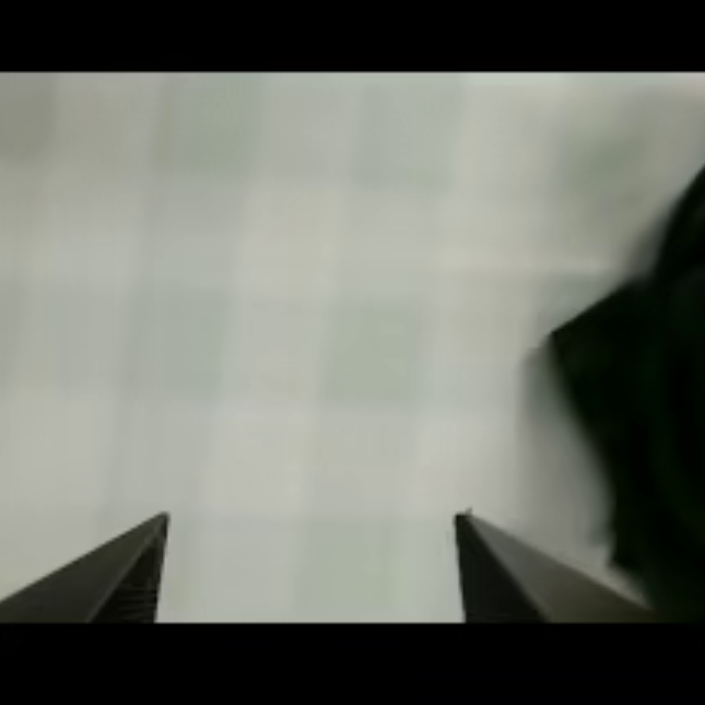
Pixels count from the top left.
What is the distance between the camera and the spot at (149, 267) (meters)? 0.298
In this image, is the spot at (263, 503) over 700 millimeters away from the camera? no
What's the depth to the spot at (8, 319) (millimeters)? 290
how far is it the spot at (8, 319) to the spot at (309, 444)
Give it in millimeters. 129
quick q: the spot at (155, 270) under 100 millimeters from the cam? no
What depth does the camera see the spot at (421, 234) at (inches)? 12.3
